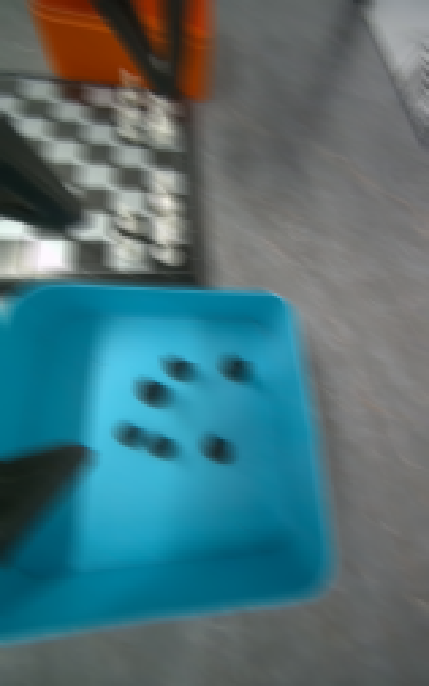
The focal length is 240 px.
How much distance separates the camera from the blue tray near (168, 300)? ~0.187 meters.
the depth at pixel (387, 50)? ~0.480 meters.
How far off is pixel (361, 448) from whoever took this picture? ~0.210 meters.
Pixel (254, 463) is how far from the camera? ~0.192 meters.
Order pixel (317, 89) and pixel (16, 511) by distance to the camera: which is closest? Pixel (16, 511).
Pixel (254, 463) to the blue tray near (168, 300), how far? ~0.144 meters.
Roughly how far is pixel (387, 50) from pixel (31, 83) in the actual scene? ~0.625 meters.
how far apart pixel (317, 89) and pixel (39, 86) ~0.367 meters.
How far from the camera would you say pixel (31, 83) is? ~0.275 meters.
